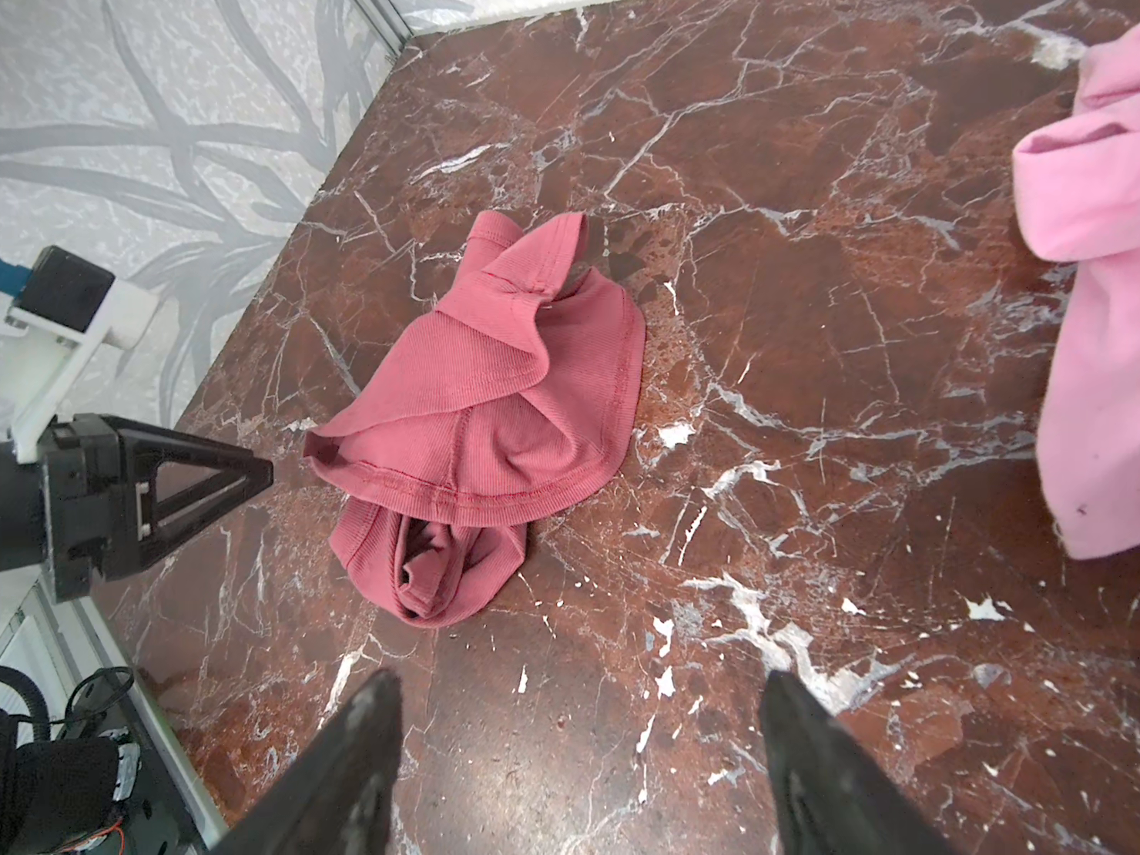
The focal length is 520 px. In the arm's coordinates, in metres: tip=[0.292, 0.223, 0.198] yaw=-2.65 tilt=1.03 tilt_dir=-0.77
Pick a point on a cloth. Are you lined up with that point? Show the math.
Cloth: pixel (482, 433)
Where the gripper would land, going straight down: (752, 692)
Gap right in the image ≈ -0.123 m
Gap up in the image ≈ 0.126 m
Image right, in the arm's axes = (cos(yaw), sin(yaw)) = (cos(-2.65), sin(-2.65)) = (-0.882, -0.472)
Image up, in the arm's axes = (-sin(yaw), cos(yaw)) = (0.472, -0.882)
Move = gap right * image right + gap up * image up = -0.123 * (-0.882, -0.472) + 0.126 * (0.472, -0.882) = (0.168, -0.053) m
Target = tip + move = (0.292, 0.223) + (0.168, -0.053) = (0.460, 0.170) m
Length of the move = sqrt(0.168^2 + (-0.053)^2) = 0.176 m
Lined up (within 0.02 m)? 0.176 >= 0.02, so no
